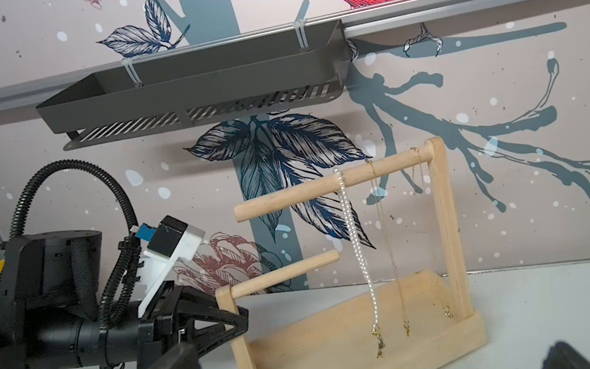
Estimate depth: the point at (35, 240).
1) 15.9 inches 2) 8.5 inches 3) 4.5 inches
1)
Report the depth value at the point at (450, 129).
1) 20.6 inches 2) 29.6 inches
1)
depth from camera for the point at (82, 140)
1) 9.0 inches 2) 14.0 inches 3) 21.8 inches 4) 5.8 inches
3)
